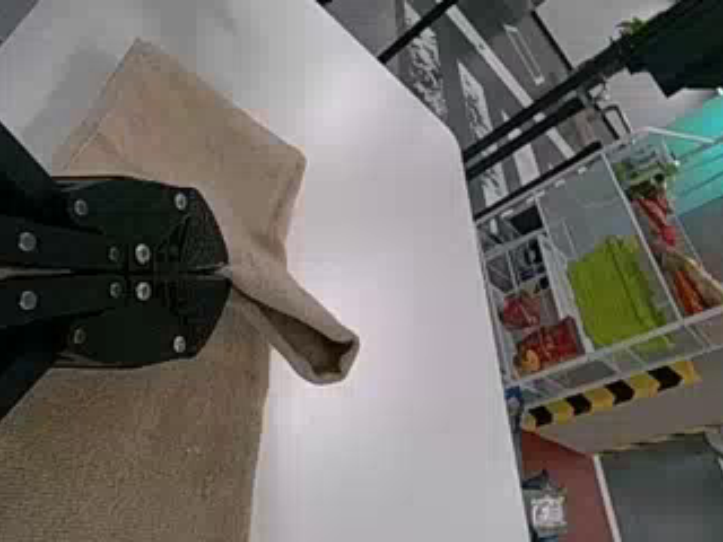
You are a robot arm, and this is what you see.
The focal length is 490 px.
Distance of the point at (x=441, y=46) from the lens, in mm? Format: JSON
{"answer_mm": 4485}
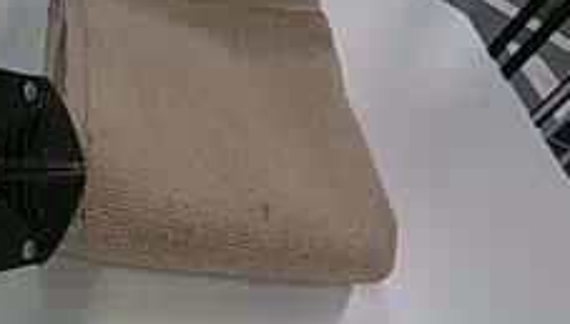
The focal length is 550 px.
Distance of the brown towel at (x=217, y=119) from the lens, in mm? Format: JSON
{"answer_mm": 270}
